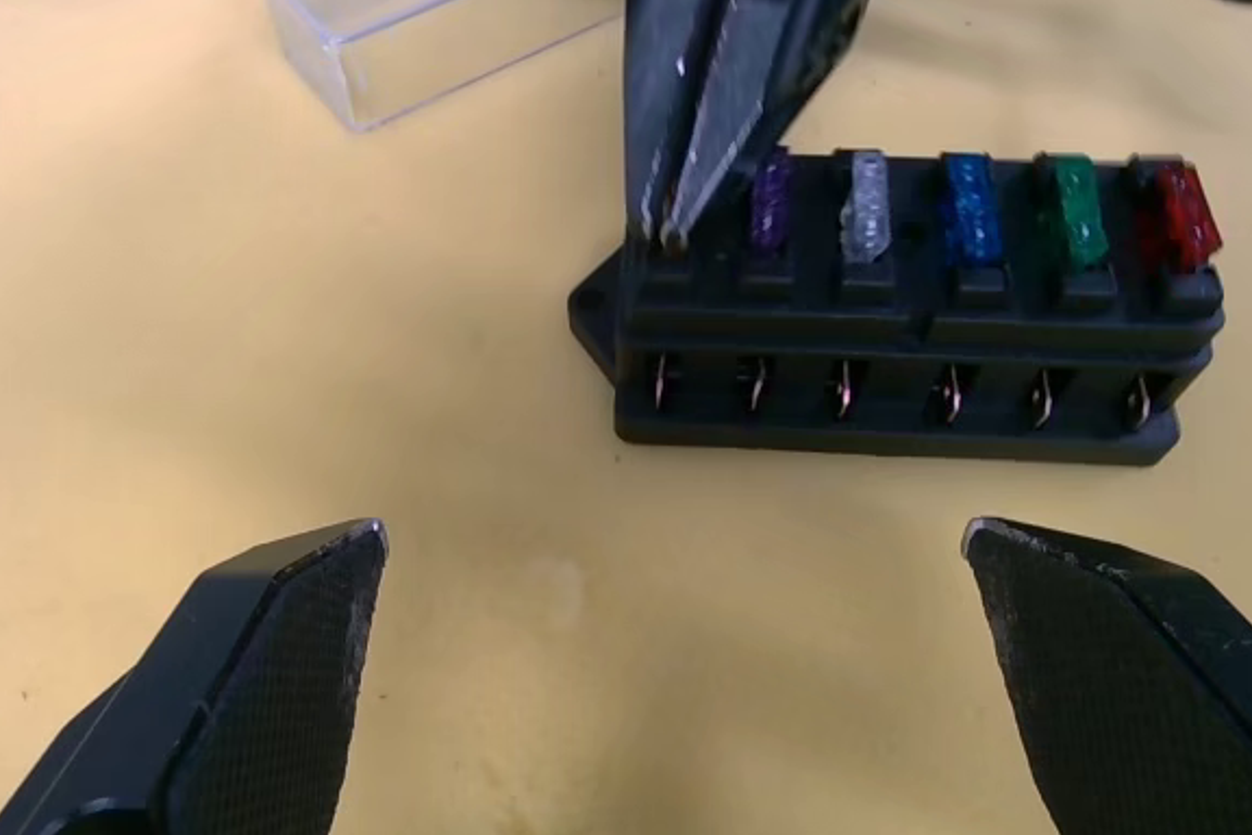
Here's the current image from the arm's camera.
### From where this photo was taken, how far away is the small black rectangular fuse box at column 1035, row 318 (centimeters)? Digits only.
13.1

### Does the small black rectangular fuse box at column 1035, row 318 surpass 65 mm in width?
no

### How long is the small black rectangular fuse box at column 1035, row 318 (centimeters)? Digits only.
10.6

